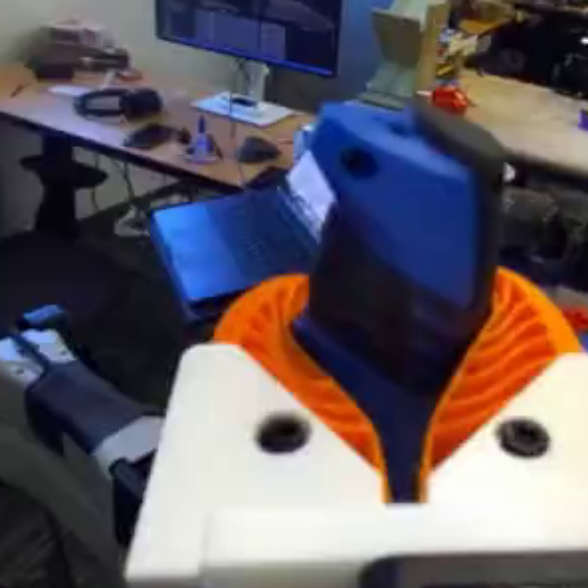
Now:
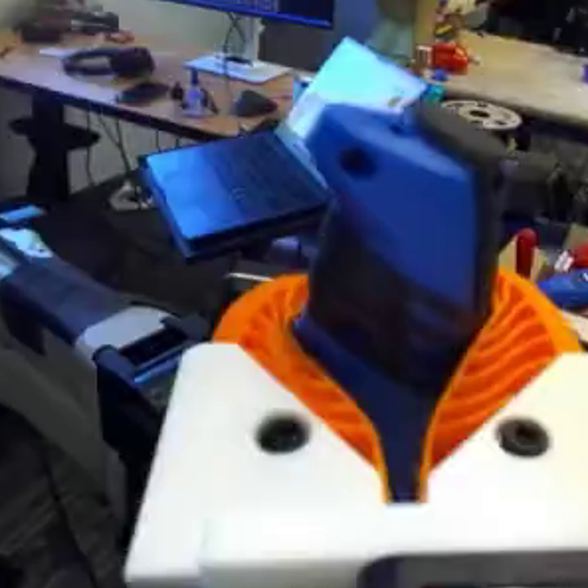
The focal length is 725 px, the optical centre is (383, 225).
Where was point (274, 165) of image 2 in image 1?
[275, 224]
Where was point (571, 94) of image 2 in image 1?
[566, 140]
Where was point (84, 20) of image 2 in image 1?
[95, 57]
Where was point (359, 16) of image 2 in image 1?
[362, 62]
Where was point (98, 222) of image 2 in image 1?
[102, 259]
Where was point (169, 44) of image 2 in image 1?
[177, 83]
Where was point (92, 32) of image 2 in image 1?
[102, 69]
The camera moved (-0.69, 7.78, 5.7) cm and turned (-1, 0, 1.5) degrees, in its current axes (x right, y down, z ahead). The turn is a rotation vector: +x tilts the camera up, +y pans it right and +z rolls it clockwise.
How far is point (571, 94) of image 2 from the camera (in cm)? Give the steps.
In image 1: (566, 140)
Lens distortion: small
Without the rotation = (566, 140) rotated by (1, 0, -1.5) degrees = (564, 122)
Shift in y = 122 - 94 = 28 px
Pixels from centre = 122 - 225 = -103 px
Depth = (focal length * move down - pixels from centre * move ahead) / shift = (725 * 7.78 - (-103) * 5.7) / 28 = (5640.5 - (-587.1)) / 28 = 6227.6 / 28 = 222.4 cm
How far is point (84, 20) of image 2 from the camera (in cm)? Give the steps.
In image 1: (95, 57)
Lens distortion: small
Without the rotation = (95, 57) rotated by (1, 0, -1.5) degrees = (89, 51)
Shift in y = 51 - 20 = 31 px
Pixels from centre = 51 - 225 = -174 px
Depth = (focal length * move down - pixels from centre * move ahead) / shift = (725 * 7.78 - (-174) * 5.7) / 31 = (5640.5 - (-991.8)) / 31 = 6632.3 / 31 = 213.9 cm
